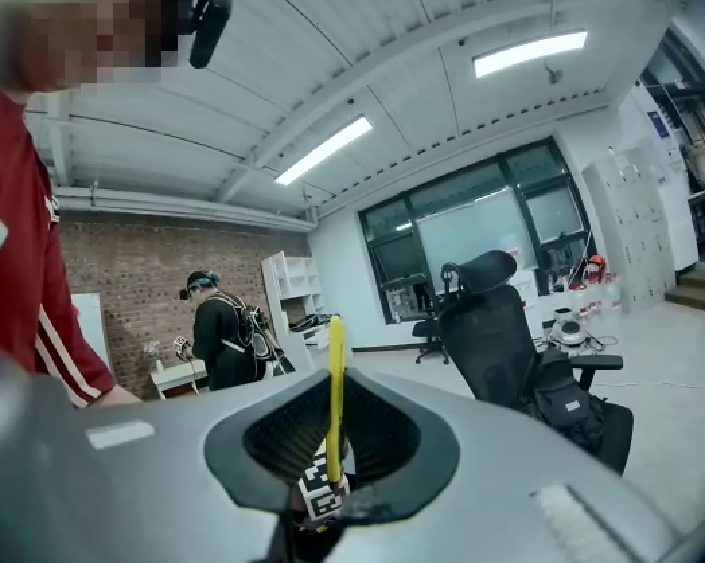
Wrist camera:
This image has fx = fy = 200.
(1) The spot at pixel (486, 308) and the spot at pixel (168, 311): which is further from the camera?
Solution: spot at pixel (168, 311)
(2) Find the depth of the spot at pixel (334, 194). Give it in metres. Just the number.
Solution: 3.37
(3) Ranking the spot at pixel (261, 116) and the spot at pixel (486, 231) by distance from the camera, which comes out farther?
Solution: spot at pixel (486, 231)
(4) Estimate the camera's range to the spot at pixel (207, 116). Give it in metres. Just the number.
Solution: 1.17
(5) Need depth of the spot at pixel (271, 132) from the camera. Give it in metres. Just the number.
Solution: 1.63
